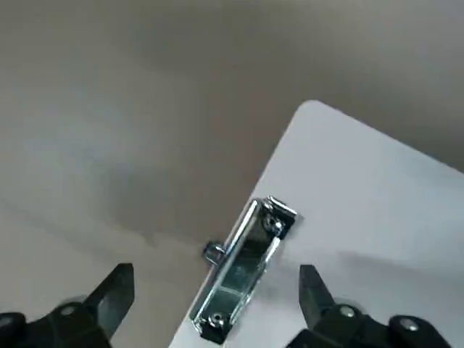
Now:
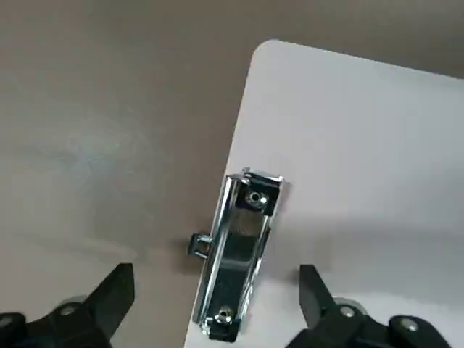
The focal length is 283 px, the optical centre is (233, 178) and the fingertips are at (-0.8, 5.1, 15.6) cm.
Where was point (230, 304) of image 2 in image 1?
[226, 310]
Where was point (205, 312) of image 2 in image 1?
[202, 312]
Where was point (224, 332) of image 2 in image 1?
[215, 334]
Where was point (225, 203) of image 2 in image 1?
[247, 221]
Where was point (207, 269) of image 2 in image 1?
[213, 275]
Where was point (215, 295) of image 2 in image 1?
[214, 300]
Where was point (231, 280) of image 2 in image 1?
[232, 290]
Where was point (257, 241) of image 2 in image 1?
[264, 259]
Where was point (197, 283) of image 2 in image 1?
[199, 286]
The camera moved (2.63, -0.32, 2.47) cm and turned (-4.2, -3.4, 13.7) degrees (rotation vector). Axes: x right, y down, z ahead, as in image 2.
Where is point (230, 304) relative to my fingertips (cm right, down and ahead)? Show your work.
In image 1: (226, 310)
Lens distortion: small
With the camera's turn undone = (226, 310) rotated by (4.2, 3.4, -13.7) degrees = (271, 282)
Parallax in x = 271 − 230 = 41 px
Pixels from centre = 271 − 233 = 38 px
Depth = (focal length × move right − pixels from centre × move ahead) / parallax = (283 × 2.63 − 38 × 2.47) / 41 = (744.29 − 93.86) / 41 = 650.43 / 41 = 15.9 cm
Right of the camera = (x − centre x) × depth / focal length = (230 − 233) × 15.9 / 283 = -0.2 cm
Down from the camera = (y − centre y) × depth / focal length = (304 − 178) × 15.9 / 283 = 7.1 cm
From the fingertips = (right, down, depth) − fingertips = (-0.2, 7.1, 15.9) − (-0.8, 5.1, 15.6) = (0.6, 2.0, 0.3) cm
Between the fingers? no
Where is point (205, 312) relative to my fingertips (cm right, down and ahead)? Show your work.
In image 1: (202, 312)
Lens distortion: small
With the camera's turn undone = (202, 312) rotated by (4.2, 3.4, -13.7) degrees = (249, 289)
Parallax in x = 249 − 205 = 44 px
Pixels from centre = 249 − 233 = 16 px
Depth = (focal length × move right − pixels from centre × move ahead) / parallax = (283 × 2.63 − 16 × 2.47) / 44 = (744.29 − 39.52) / 44 = 704.77 / 44 = 16.0 cm
Right of the camera = (x − centre x) × depth / focal length = (205 − 233) × 16.0 / 283 = -1.6 cm
Down from the camera = (y − centre y) × depth / focal length = (312 − 178) × 16.0 / 283 = 7.6 cm
From the fingertips = (right, down, depth) − fingertips = (-1.6, 7.6, 16.0) − (-0.8, 5.1, 15.6) = (-0.8, 2.5, 0.4) cm
Between the fingers? no
